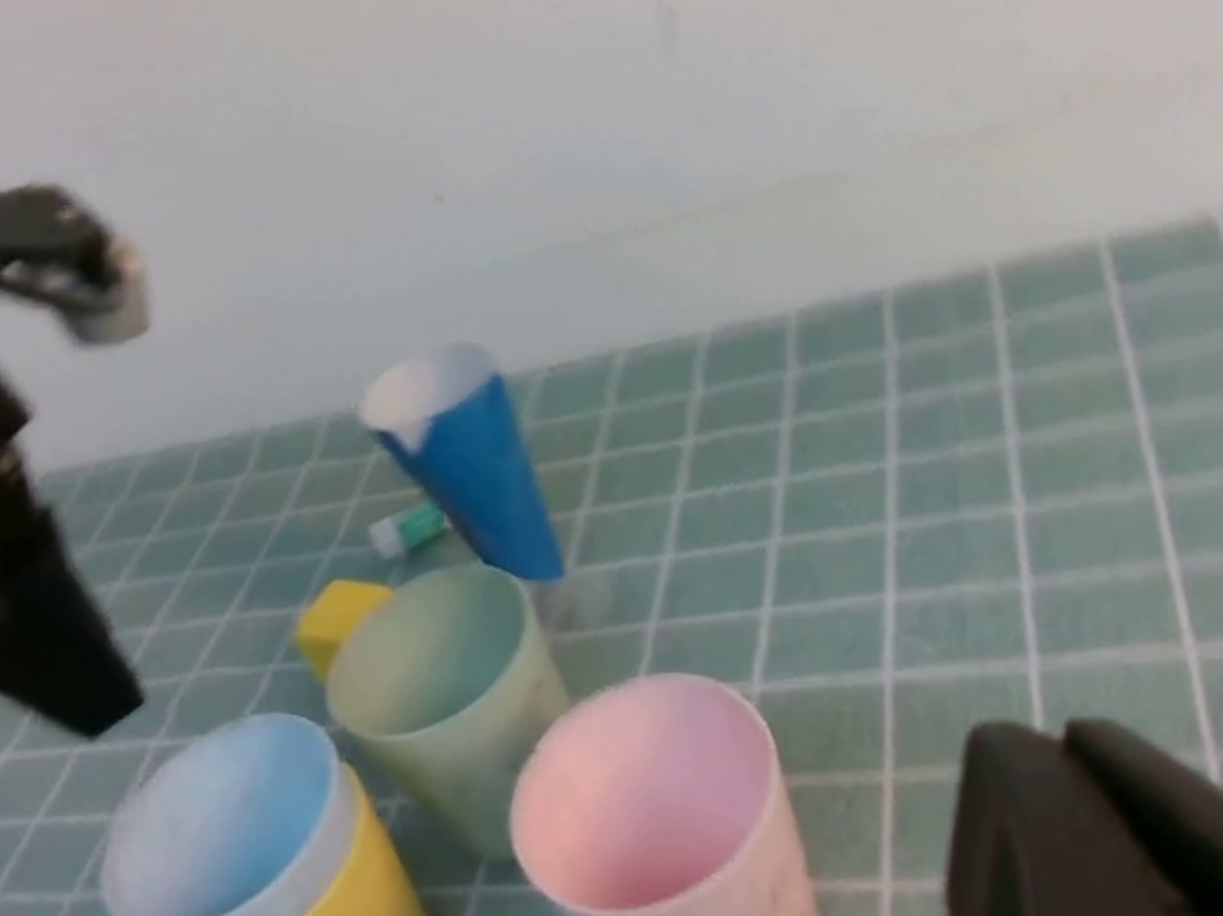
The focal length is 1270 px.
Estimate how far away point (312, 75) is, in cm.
65.5
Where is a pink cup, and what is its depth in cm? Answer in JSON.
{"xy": [650, 804], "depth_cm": 40.3}
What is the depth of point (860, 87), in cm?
59.7
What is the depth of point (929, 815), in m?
0.420
